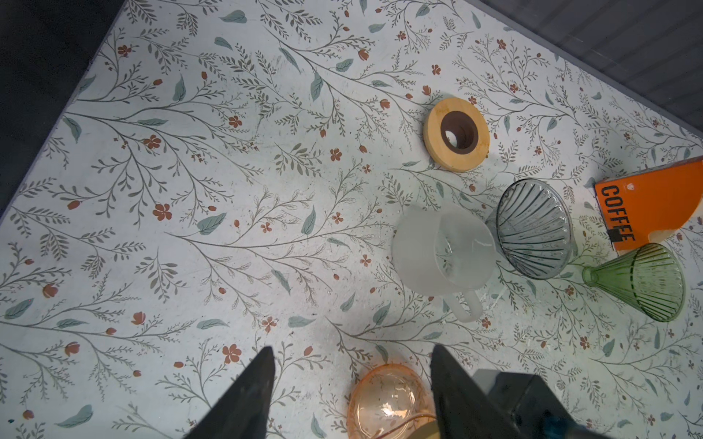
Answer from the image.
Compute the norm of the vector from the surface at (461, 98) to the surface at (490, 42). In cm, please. around 12.4cm
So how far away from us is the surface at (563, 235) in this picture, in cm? around 30.0cm
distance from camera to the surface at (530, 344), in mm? around 359mm
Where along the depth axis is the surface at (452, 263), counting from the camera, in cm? around 34.7cm
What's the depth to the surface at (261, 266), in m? around 0.288m
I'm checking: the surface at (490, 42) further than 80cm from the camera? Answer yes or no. no
